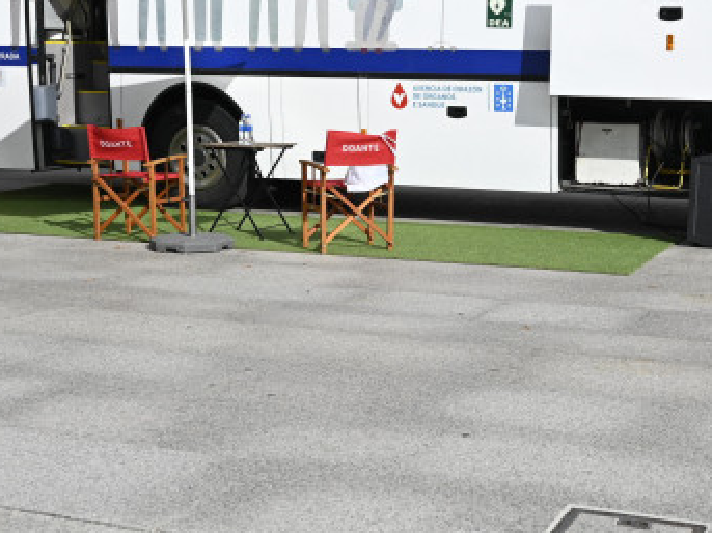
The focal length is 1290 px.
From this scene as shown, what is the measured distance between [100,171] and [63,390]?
17.0 feet

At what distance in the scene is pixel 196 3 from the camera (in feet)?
41.4

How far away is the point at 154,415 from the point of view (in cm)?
546

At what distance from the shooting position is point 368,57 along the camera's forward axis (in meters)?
11.9

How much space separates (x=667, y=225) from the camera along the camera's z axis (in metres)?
12.0

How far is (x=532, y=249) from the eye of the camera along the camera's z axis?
33.7 ft

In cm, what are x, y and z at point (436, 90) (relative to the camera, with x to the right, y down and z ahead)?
(74, -160, 1162)

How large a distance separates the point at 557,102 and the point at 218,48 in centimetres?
346

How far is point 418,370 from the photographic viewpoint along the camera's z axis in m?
6.26

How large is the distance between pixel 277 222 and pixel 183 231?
1130mm

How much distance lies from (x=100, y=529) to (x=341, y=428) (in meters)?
1.36

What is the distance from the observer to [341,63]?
1199 cm

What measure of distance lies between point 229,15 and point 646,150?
425 cm

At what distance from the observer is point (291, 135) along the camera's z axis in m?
12.4

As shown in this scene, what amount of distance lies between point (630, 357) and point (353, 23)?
6165 millimetres

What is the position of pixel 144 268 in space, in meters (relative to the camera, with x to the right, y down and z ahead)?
(-1.49, 0.01, 9.33)

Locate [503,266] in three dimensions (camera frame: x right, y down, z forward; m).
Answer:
(1.09, 0.00, 9.48)

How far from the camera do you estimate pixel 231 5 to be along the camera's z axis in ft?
40.8
